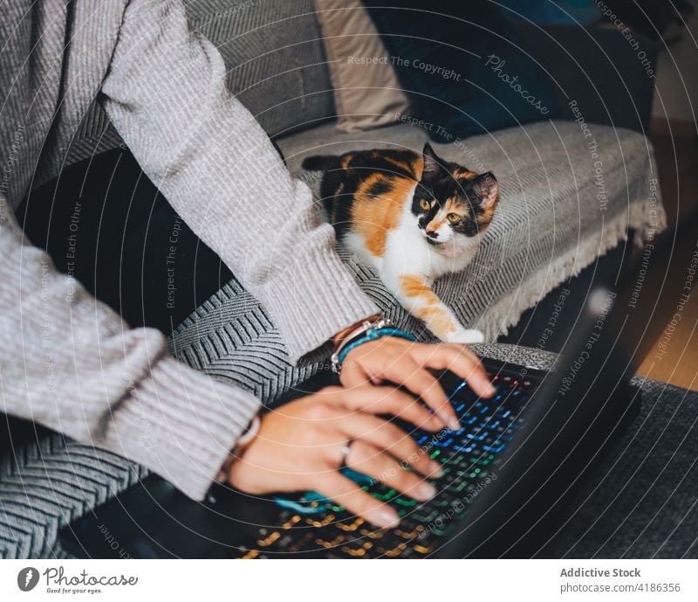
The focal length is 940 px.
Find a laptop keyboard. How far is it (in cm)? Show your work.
Position in the image: (416, 516)
Edges: (241, 556), (534, 388)
Apparent size = √((534 - 241)² + (556 - 388)²) = 338 px
True size ≈ 21.4 cm
Depth = focal length · true size / apparent size = 940 · 21.4 / 338 = 59.5 cm
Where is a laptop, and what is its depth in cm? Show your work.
Position in the image: (475, 460)
Edges: (83, 557), (672, 312)
Apparent size = √((672 - 83)² + (557 - 312)²) = 638 px
True size ≈ 40.5 cm
Depth = focal length · true size / apparent size = 940 · 40.5 / 638 = 59.7 cm
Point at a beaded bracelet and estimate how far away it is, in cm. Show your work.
Position in the image: (366, 339)
Edges: (332, 362), (407, 332)
Apparent size = √((407 - 332)² + (362 - 332)²) = 81 px
True size ≈ 5.8 cm
Depth = focal length · true size / apparent size = 940 · 5.8 / 81 = 67.3 cm
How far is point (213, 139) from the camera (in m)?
0.720
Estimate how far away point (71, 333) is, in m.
0.585
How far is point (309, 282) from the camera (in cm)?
69.0
